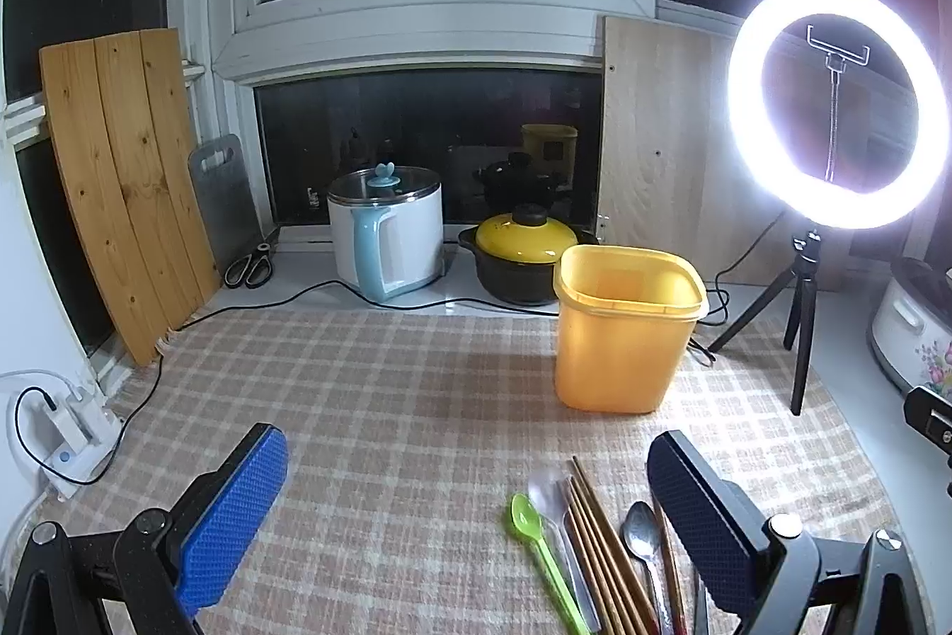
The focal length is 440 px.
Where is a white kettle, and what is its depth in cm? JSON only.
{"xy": [384, 212], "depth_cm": 54.3}
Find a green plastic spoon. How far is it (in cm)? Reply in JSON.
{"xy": [522, 513], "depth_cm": 32.7}
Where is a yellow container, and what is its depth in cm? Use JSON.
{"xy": [632, 305], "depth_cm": 34.4}
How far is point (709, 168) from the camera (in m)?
0.57
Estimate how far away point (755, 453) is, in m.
0.36
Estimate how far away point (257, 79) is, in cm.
61.3
